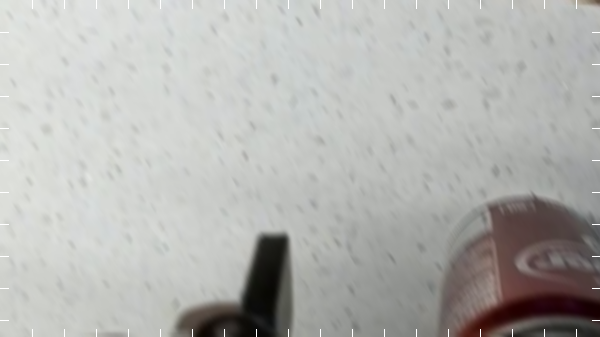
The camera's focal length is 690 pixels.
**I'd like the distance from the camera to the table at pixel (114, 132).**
10.5 in

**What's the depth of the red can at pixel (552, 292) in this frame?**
5.6 in

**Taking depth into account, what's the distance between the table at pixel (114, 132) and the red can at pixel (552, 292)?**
7.1 in

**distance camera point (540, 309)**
5.5 in

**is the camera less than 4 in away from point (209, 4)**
No

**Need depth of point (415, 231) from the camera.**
9.7 in

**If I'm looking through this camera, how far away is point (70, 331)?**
11.3 in

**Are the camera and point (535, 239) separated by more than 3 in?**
Yes

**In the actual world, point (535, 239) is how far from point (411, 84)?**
3.2 in

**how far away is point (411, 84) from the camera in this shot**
9.4 in

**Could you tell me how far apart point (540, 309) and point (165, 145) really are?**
6.4 in

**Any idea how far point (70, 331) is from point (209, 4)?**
5.7 in

